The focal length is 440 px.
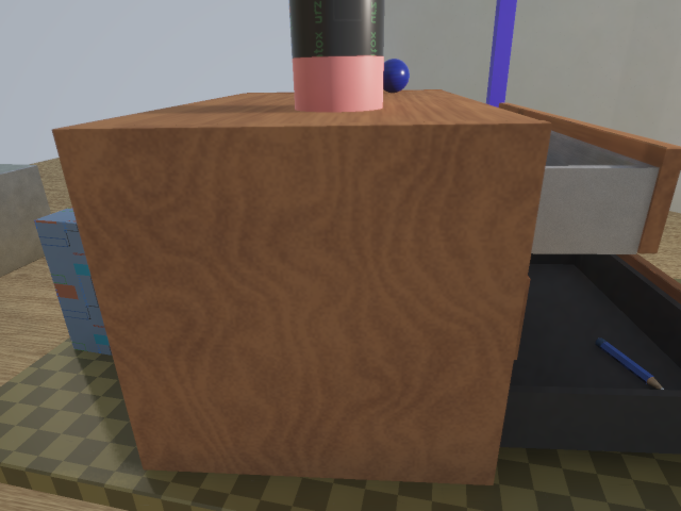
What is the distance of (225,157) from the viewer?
0.885ft

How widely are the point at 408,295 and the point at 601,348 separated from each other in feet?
1.082

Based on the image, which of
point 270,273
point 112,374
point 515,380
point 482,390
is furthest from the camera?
point 112,374

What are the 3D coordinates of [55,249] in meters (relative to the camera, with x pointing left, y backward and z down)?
(0.324, -0.498, -0.007)

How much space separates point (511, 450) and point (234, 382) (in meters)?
0.257

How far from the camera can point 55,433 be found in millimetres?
427

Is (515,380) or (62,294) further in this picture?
(62,294)

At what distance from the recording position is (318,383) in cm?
33.3

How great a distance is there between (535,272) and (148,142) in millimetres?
608

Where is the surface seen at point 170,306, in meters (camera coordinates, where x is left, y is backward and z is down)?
(0.122, -0.315, 0.036)

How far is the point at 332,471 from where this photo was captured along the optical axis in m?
0.368

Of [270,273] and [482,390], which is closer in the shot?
[270,273]

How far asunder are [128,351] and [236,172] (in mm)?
170

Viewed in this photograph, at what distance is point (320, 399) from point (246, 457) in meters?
0.092

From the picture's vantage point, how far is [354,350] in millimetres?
319

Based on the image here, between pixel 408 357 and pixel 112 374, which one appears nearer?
pixel 408 357

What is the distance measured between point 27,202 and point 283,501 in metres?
2.612

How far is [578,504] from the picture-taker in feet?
1.141

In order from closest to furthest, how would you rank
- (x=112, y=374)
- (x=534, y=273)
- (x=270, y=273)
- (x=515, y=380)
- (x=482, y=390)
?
(x=270, y=273) → (x=482, y=390) → (x=515, y=380) → (x=112, y=374) → (x=534, y=273)

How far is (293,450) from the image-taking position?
362 mm

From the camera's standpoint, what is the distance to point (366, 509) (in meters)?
0.347

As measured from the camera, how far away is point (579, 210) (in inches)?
11.55

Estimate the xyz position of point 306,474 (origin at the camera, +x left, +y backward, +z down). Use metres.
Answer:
(0.029, -0.372, 0.186)
